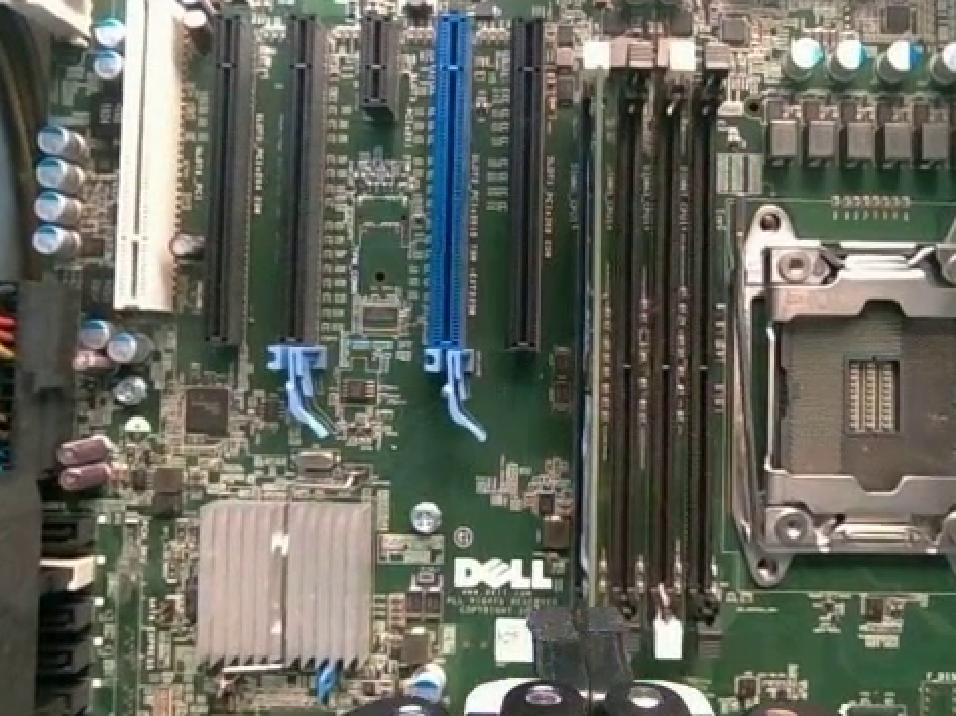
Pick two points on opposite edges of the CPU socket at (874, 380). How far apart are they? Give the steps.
True size ≈ 8.4 cm
Opposite edges: (874, 243), (874, 553)
Size in pixels = 553 - 243 = 310 px
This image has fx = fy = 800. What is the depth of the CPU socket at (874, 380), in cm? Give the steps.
Depth = focal length · true size / size in pixels = 800 · 8.4 / 310 = 21.7 cm
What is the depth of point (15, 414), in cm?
19.7
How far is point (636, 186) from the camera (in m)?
0.219
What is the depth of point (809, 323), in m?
0.216
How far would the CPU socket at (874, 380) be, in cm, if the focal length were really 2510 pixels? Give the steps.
Depth = focal length · true size / size in pixels = 2510 · 8.4 / 310 = 68.0 cm
